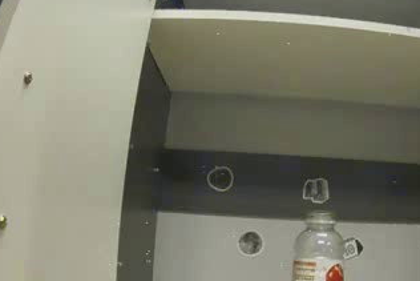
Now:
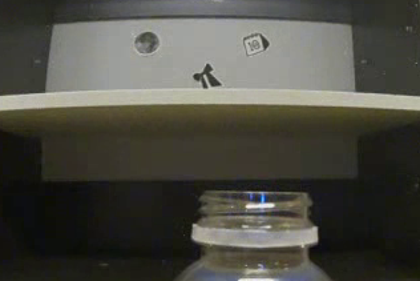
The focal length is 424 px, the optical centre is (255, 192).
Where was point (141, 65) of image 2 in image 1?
[245, 269]
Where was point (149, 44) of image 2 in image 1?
[252, 245]
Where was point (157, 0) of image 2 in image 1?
[259, 197]
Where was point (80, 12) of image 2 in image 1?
[183, 203]
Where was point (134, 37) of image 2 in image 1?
[238, 237]
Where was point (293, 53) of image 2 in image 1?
[383, 260]
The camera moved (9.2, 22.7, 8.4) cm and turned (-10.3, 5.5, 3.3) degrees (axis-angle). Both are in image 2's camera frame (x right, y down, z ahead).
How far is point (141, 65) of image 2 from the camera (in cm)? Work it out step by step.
Match in image 1: (245, 269)
Lens distortion: too large to triangulate
Depth ~ 59.8 cm
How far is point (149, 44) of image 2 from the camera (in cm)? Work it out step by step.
Match in image 1: (252, 245)
Lens distortion: too large to triangulate
Depth ~ 59.7 cm
